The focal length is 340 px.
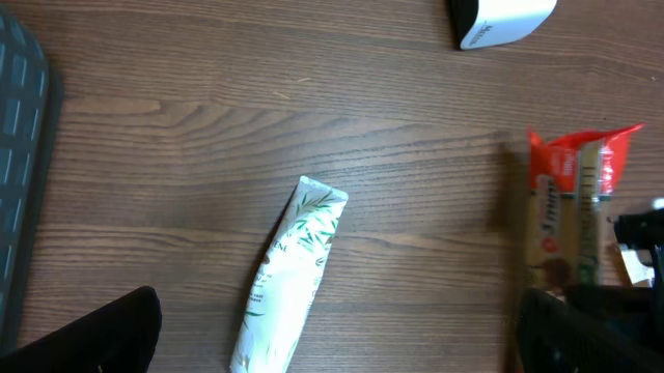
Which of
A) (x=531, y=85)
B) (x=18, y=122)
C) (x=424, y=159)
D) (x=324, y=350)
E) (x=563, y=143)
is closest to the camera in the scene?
(x=18, y=122)

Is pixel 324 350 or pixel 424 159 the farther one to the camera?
pixel 424 159

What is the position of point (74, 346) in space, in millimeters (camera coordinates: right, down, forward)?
(-51, 31, 65)

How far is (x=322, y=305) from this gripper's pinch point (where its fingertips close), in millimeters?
257

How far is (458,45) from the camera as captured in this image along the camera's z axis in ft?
1.240

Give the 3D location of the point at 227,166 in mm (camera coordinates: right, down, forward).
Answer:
(-104, -21, 330)

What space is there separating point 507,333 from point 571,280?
259mm

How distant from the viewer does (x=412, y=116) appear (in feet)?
1.196

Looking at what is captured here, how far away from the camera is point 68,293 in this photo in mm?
302

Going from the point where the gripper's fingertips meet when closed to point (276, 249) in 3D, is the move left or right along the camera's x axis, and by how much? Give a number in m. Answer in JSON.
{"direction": "left", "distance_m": 0.049}

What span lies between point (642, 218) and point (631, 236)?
0.014m

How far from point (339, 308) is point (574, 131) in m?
0.343

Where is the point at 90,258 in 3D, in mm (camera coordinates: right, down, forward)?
(-224, 65, 307)

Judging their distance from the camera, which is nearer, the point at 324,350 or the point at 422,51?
the point at 324,350

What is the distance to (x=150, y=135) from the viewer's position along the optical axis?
0.321 m

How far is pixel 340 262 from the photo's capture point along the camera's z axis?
0.343m

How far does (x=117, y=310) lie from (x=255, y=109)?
0.928ft

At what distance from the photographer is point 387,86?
0.362 metres

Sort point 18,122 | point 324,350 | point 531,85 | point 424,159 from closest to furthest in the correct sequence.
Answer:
1. point 18,122
2. point 324,350
3. point 424,159
4. point 531,85

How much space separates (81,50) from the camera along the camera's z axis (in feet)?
1.033

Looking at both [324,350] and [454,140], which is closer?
[324,350]

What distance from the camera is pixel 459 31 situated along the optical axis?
0.371 meters

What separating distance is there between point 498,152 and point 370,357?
0.861ft

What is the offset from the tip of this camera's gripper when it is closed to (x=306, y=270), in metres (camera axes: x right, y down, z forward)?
(-0.023, 0.039, 0.201)

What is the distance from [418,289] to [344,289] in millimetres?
79

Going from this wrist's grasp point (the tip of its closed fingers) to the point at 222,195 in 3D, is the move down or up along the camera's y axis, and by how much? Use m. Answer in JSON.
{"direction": "up", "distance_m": 0.026}

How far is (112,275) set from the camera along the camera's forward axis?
0.309 metres
